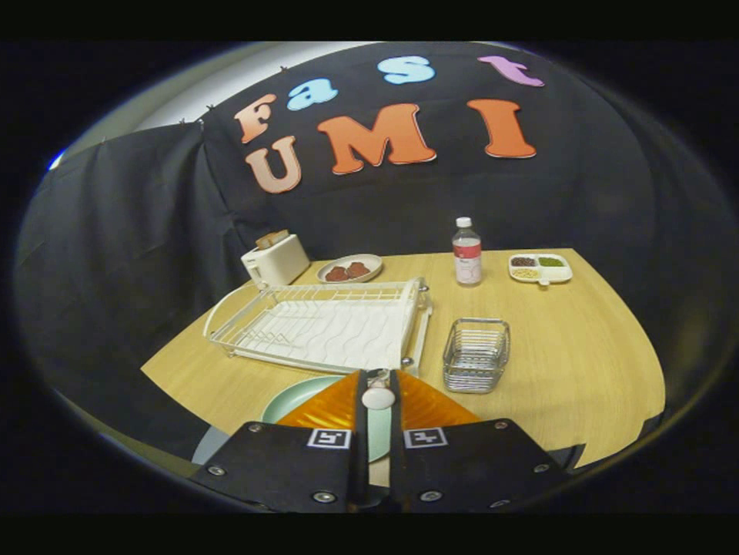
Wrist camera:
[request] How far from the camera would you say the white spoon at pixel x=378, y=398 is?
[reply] Roughly 0.102 m.
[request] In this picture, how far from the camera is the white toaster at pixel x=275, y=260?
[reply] Roughly 0.710 m.
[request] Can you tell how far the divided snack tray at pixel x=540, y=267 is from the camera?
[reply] Roughly 0.509 m.
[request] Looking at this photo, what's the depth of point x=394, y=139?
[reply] Roughly 0.609 m.
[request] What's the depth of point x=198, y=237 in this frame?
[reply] Roughly 0.951 m.
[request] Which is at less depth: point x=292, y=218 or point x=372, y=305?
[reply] Point x=372, y=305.
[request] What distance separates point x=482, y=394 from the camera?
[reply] Roughly 0.288 m.
